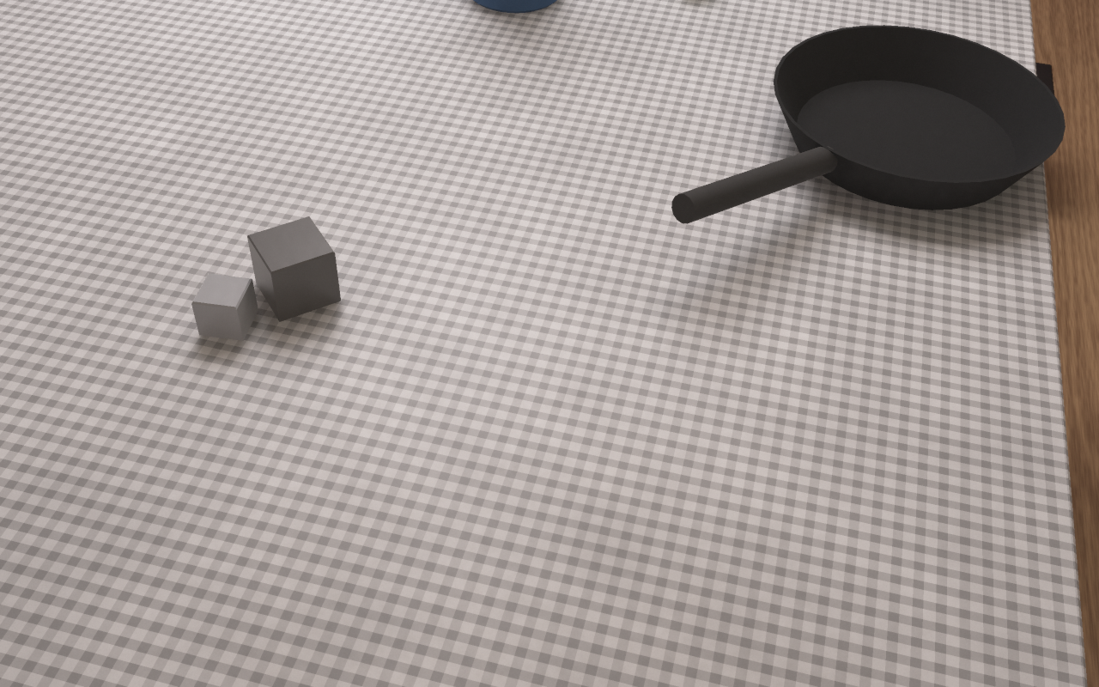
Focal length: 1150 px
[INFO] camera depth of the spot at column 1084, row 418 (metres): 1.725
[INFO] deeper of the pan at column 899, row 122 and the cube at column 294, row 268: pan
[INFO] sensor-to-spot at column 148, row 443 distance (metres): 0.730
[INFO] Euclidean distance the cube at column 294, row 268 to the pan at column 899, row 122 (metres): 0.551
[INFO] distance between the spot at column 840, row 96 and the spot at column 306, row 186 (metres): 0.482
[INFO] true distance the spot at column 162, row 573 to the spot at column 603, row 470 (metres): 0.269
[INFO] measured depth of the spot at column 840, row 96 (metres): 1.041
